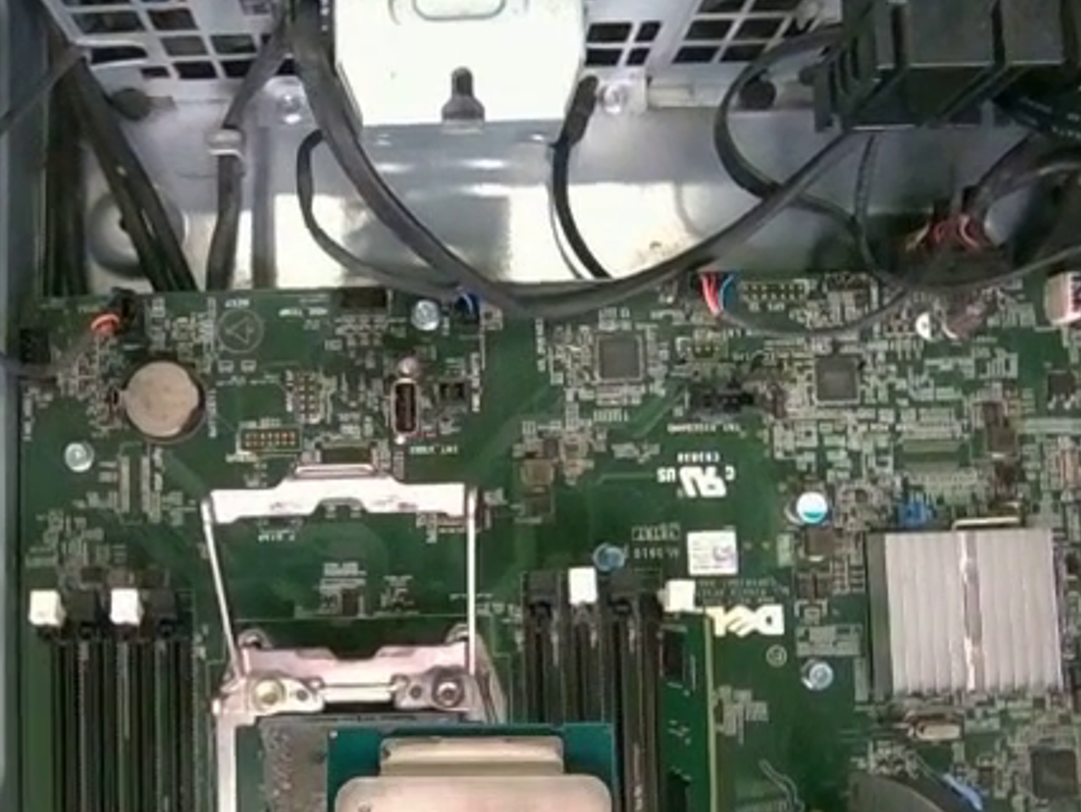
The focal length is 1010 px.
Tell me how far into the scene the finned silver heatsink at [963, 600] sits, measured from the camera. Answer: 25.5 centimetres
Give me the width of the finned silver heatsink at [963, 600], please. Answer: 4.7 centimetres
